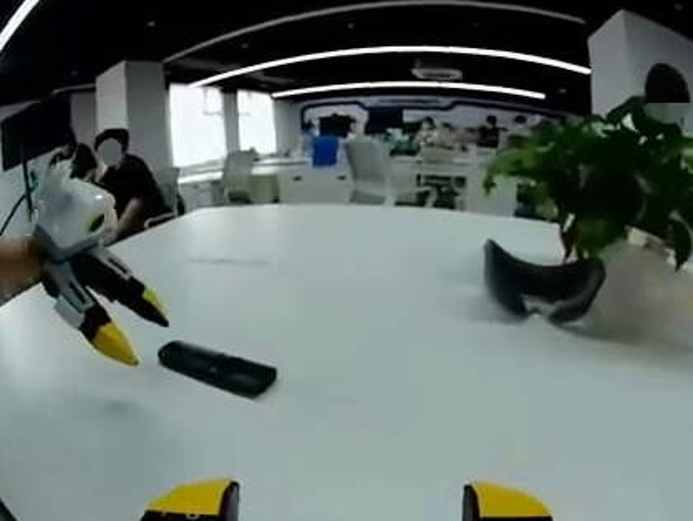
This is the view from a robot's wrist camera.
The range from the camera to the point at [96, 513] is 155 millimeters.
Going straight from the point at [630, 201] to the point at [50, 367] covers 768 millimeters.
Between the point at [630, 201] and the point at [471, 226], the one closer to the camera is the point at [630, 201].
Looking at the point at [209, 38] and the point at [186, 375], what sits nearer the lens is the point at [186, 375].
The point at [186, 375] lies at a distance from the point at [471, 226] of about 774 millimeters.
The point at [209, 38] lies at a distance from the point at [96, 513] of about 4323 millimeters.
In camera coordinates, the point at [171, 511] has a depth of 71 millimeters.
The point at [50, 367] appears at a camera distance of 325 millimeters.
